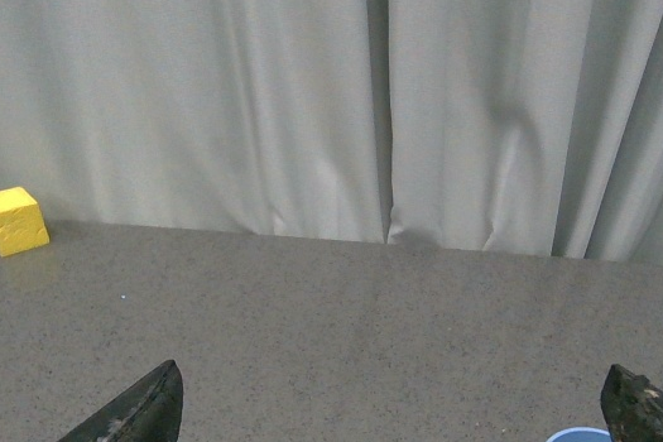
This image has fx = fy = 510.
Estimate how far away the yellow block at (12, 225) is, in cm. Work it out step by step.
Physical size ≈ 7.9 cm
Edges: (1, 191), (21, 250)
Size in pixels = sqrt((21 - 1)^2 + (250 - 191)^2) = 62 px
Depth = focal length * physical size / size in pixels = 510 * 7.9 / 62 = 65.0 cm
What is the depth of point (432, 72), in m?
0.569
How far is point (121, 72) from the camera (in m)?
0.597
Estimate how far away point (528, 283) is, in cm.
64.7
